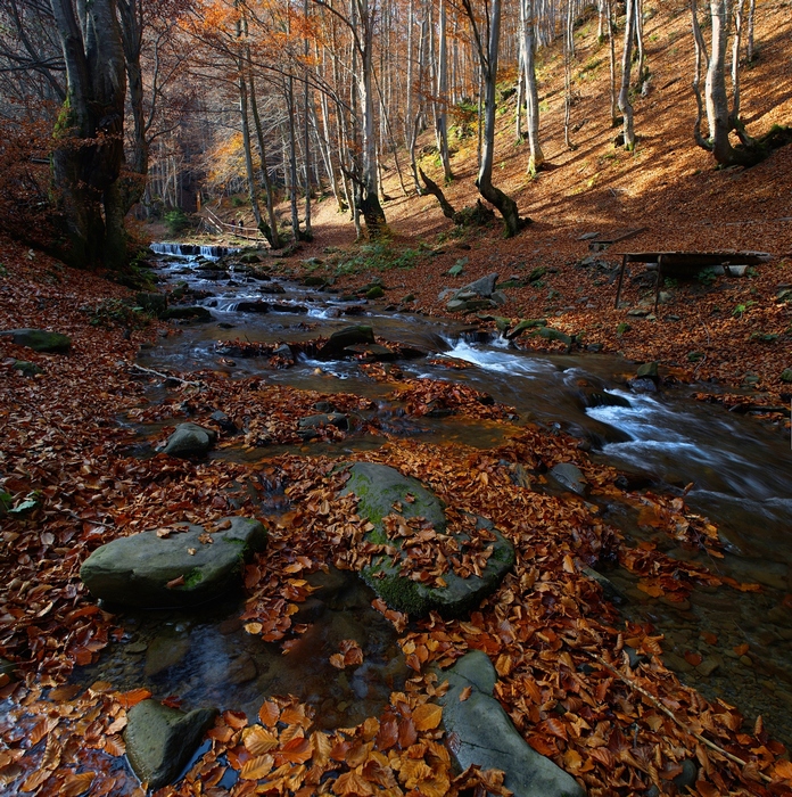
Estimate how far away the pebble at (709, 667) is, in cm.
318.8
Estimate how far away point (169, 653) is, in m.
3.086
